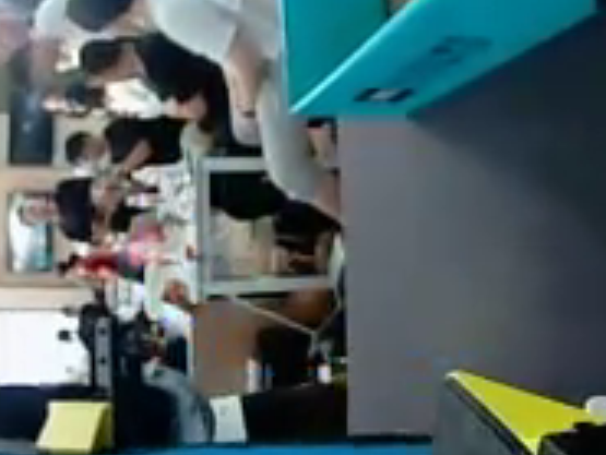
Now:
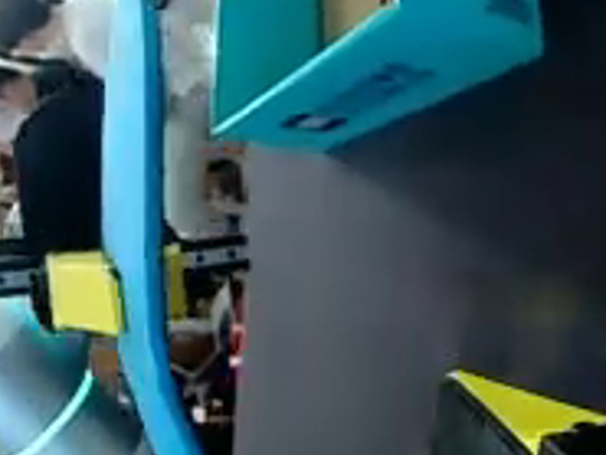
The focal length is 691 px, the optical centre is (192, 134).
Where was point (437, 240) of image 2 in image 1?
[514, 203]
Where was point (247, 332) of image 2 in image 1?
[350, 298]
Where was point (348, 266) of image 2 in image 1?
[436, 231]
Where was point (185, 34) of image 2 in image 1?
out of view
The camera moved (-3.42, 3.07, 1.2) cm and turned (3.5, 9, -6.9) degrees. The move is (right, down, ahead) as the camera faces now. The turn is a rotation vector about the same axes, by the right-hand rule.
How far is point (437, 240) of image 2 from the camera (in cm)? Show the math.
Match in image 1: (514, 203)
Lens distortion: too large to triangulate
Depth ≈ 57.6 cm
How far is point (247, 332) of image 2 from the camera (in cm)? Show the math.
Match in image 1: (350, 298)
Lens distortion: too large to triangulate
Depth ≈ 94.5 cm
